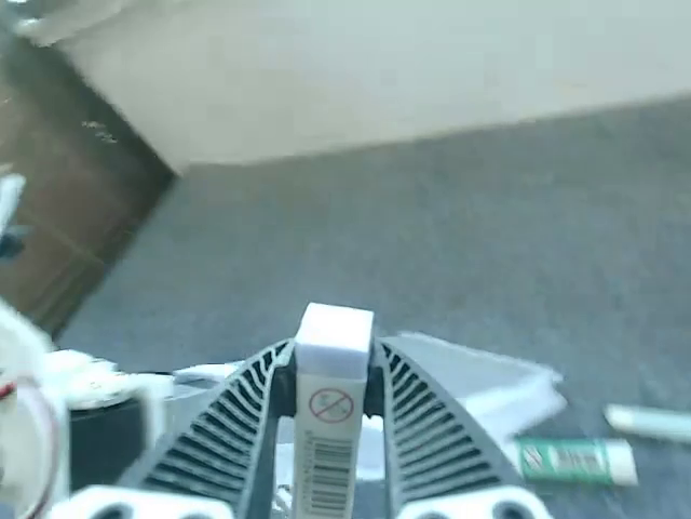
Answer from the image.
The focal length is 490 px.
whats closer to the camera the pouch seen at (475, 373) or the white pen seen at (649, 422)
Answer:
the white pen
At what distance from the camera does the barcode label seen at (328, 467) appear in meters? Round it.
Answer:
0.13 metres
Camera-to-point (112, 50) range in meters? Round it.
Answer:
0.65 metres
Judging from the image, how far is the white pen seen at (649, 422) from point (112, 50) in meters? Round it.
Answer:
0.72 metres
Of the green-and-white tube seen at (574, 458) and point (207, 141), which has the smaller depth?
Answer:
the green-and-white tube seen at (574, 458)
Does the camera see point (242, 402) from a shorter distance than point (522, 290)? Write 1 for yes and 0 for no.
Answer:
1
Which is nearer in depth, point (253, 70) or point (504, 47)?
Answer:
point (504, 47)
